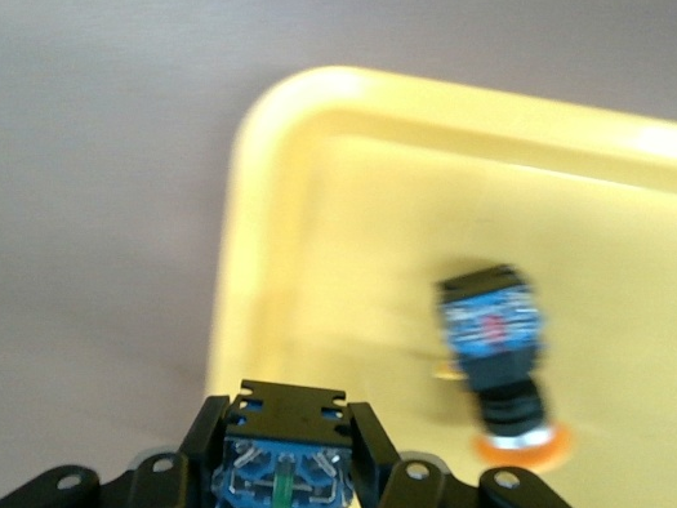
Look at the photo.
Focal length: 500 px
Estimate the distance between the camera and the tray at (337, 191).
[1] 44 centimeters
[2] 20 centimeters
2

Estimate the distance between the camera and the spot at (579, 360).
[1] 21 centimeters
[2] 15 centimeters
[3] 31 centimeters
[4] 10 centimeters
1

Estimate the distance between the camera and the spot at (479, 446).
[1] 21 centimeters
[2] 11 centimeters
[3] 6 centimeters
1

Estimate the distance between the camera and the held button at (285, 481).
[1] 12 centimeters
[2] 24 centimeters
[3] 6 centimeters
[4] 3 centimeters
1

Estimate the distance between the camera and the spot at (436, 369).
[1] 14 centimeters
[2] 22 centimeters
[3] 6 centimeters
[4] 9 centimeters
2

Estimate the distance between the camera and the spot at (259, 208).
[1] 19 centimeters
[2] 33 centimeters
1

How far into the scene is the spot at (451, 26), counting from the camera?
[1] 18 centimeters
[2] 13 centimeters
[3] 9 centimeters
1

